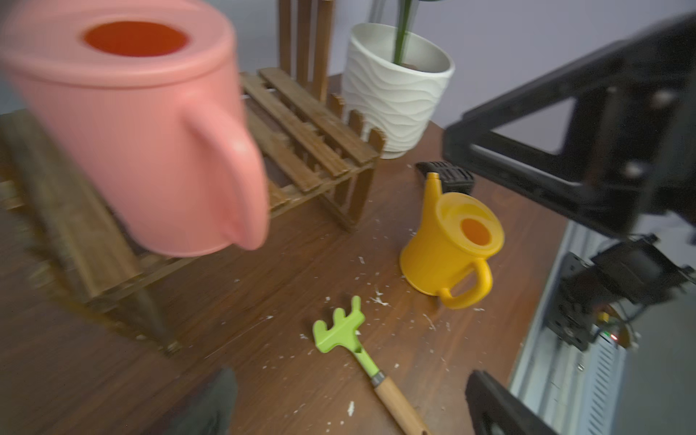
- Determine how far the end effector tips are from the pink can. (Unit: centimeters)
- 13.2 cm
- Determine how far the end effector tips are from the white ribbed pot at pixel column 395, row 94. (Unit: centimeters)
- 44.9 cm
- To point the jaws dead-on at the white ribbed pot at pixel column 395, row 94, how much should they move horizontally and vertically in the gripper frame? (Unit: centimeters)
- 8.6 cm to the right / 8.8 cm up
